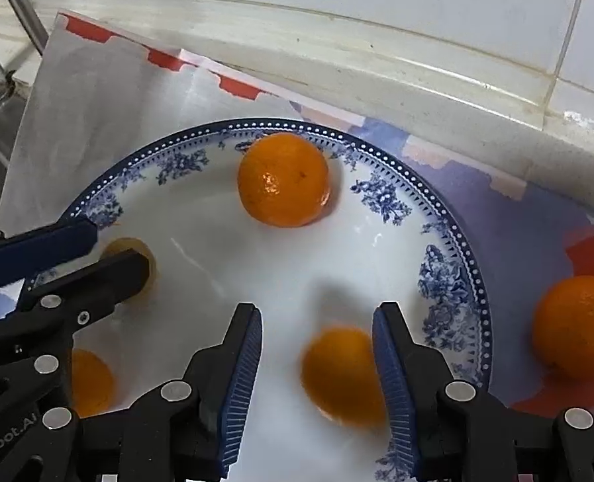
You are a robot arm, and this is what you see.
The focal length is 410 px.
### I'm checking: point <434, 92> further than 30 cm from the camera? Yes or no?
No

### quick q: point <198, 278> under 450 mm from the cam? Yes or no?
Yes

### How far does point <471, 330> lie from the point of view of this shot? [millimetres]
144 mm

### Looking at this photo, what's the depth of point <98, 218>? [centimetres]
20.2 cm

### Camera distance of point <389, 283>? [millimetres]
164 mm

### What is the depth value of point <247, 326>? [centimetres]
10.9 cm

